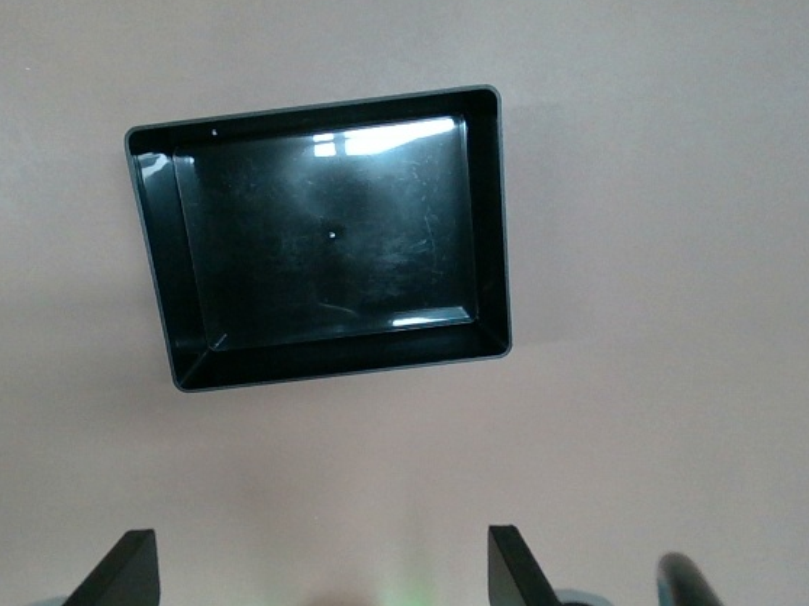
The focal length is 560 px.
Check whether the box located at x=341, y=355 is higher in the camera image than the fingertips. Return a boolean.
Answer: true
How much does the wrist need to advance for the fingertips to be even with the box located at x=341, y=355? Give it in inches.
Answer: 16.2 in
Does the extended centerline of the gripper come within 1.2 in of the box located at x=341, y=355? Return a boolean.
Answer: true
